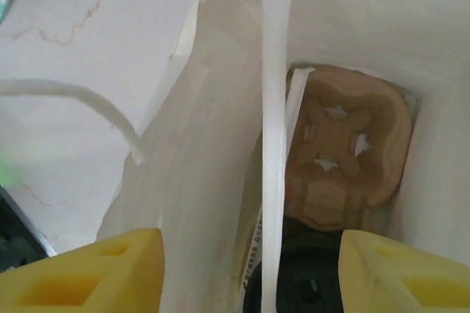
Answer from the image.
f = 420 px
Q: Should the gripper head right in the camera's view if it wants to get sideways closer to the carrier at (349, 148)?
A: yes
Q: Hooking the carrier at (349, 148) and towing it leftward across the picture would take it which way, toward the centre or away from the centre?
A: toward the centre
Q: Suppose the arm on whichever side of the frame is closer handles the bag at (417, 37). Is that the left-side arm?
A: no
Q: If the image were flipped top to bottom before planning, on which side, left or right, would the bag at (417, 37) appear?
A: right
